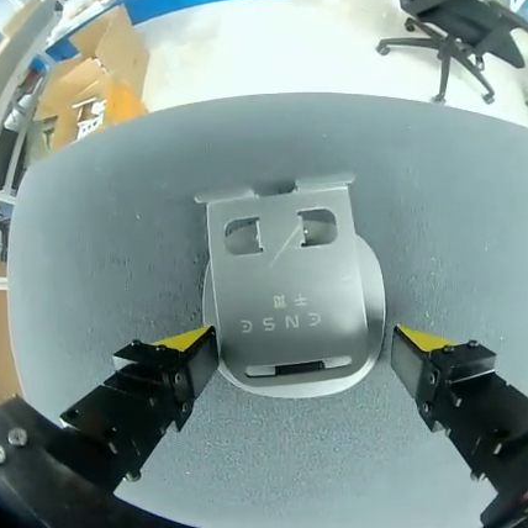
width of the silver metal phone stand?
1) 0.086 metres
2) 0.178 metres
1
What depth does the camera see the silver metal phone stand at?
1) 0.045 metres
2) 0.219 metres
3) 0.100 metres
3
